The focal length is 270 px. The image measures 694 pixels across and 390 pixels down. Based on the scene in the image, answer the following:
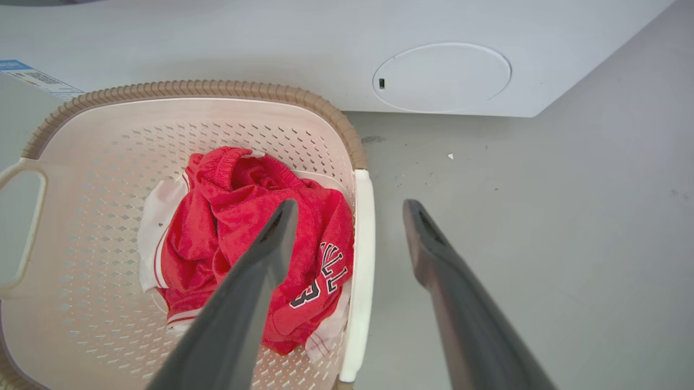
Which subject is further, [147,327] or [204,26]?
[147,327]

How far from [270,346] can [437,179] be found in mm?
247

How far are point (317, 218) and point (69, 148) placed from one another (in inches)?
9.94

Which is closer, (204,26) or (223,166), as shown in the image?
(204,26)

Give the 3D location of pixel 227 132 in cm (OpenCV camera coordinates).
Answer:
(-12.0, -6.1, 27.3)

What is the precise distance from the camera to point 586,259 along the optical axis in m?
0.273

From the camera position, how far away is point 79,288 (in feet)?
0.872

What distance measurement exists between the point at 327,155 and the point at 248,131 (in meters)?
0.084

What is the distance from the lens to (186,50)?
0.231 meters

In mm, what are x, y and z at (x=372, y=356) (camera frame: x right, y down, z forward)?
(29, 176, 285)

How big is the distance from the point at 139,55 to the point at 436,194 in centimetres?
33.3

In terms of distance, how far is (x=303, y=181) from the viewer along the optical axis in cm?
30.5

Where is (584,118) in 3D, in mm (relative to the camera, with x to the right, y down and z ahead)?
(277, -85, 301)

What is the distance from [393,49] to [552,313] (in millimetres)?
298

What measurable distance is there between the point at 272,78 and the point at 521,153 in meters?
0.285

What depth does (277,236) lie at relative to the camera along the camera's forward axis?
3.78 inches

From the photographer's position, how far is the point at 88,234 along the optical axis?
281mm

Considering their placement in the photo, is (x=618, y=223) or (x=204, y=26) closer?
(x=204, y=26)

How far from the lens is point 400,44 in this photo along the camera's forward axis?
0.205 m

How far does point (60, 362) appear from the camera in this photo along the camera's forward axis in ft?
0.692

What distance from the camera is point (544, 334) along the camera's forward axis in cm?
26.2
